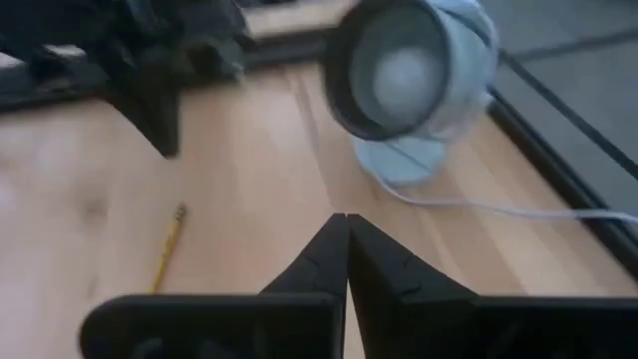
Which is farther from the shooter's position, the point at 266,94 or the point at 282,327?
the point at 266,94

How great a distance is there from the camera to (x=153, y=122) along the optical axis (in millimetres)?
255

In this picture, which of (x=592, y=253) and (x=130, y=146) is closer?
(x=592, y=253)

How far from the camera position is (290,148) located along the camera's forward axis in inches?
15.58

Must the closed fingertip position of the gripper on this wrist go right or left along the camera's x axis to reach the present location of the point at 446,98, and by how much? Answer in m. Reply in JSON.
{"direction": "right", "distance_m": 0.079}

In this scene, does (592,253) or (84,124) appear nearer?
(592,253)

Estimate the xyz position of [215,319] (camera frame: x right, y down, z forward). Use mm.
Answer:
(-11, 15, 35)

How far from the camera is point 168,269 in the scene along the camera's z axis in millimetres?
305

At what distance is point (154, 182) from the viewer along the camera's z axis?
0.369 m

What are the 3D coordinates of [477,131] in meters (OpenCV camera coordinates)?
(0.200, -0.057, 0.405)

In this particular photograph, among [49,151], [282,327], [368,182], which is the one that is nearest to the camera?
[282,327]

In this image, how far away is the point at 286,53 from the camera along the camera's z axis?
0.493 metres

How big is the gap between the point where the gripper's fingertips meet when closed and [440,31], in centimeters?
17.9

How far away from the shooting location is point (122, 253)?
0.316 m

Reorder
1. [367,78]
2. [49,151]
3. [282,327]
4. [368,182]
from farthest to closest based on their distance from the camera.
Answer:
[49,151] > [368,182] > [367,78] > [282,327]

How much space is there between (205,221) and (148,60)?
168 mm

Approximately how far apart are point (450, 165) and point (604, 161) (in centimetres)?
152.2

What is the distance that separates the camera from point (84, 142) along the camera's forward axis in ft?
1.350

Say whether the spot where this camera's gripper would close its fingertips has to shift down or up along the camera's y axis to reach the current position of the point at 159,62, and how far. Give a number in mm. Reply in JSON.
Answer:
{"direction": "up", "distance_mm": 101}

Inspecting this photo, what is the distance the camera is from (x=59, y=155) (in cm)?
39.8

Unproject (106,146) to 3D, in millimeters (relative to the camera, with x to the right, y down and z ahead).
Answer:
(-269, -39, 406)

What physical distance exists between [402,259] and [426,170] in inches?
12.03

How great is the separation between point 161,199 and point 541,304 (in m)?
0.375

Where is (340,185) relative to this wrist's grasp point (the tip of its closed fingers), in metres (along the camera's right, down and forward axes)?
(0.014, -0.008, 0.251)

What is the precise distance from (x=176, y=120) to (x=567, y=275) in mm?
372

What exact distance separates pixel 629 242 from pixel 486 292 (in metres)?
0.142

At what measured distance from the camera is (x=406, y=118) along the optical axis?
25.7 cm
